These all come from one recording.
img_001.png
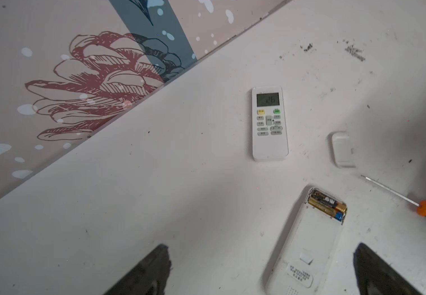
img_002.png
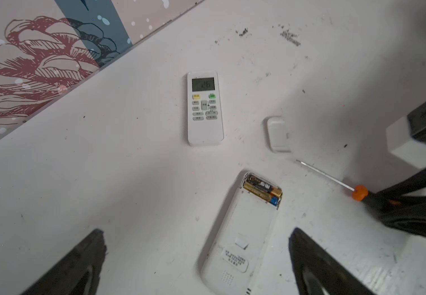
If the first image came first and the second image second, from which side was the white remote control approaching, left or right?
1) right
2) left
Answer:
1) right
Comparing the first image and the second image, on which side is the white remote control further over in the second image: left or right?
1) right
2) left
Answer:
2) left
